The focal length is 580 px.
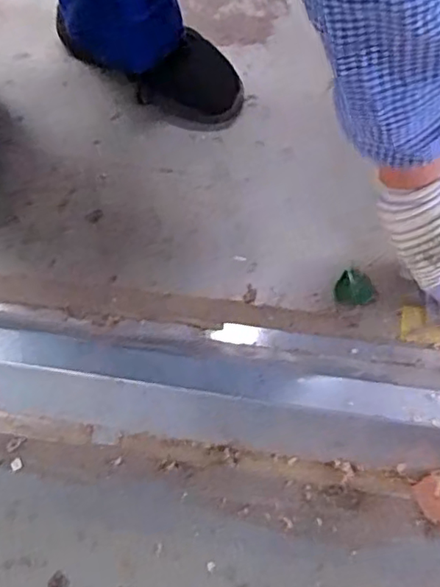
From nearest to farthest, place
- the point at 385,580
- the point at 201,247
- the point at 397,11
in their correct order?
the point at 397,11, the point at 385,580, the point at 201,247

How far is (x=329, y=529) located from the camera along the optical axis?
1.541 feet

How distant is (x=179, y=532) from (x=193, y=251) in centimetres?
26.8

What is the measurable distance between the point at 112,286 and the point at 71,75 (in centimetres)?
30.4

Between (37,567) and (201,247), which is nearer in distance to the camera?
(37,567)

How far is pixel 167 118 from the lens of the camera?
0.668m

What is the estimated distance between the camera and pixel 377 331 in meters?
0.551

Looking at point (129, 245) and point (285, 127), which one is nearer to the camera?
point (129, 245)

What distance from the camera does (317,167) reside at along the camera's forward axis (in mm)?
647

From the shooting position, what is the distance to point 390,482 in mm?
479

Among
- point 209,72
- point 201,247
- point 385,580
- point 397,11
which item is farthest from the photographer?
point 209,72

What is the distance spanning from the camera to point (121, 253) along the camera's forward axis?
0.598 m

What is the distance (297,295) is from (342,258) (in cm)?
6.1

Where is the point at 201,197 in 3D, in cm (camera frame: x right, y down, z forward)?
(-2.0, -10.3, 62.8)

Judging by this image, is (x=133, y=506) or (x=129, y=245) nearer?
(x=133, y=506)

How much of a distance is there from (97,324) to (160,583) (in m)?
0.236

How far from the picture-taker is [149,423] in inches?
19.91

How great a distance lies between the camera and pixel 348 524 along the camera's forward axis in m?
0.470

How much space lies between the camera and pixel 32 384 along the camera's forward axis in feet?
1.692

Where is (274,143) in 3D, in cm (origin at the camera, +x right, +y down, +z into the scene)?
(6.2, -16.8, 66.3)

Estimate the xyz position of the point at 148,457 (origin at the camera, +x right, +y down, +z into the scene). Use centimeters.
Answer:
(-6.2, 14.2, 50.2)

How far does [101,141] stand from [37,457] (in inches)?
14.01

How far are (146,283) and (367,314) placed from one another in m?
0.217
